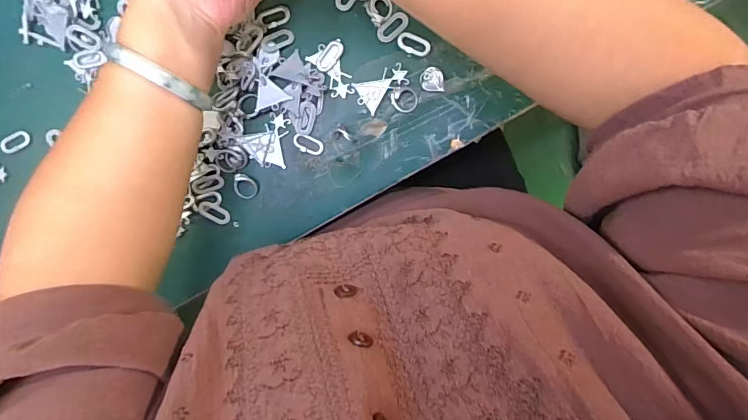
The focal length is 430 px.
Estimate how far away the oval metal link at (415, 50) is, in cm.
33.9
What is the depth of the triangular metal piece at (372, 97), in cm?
34.4
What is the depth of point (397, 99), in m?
0.336
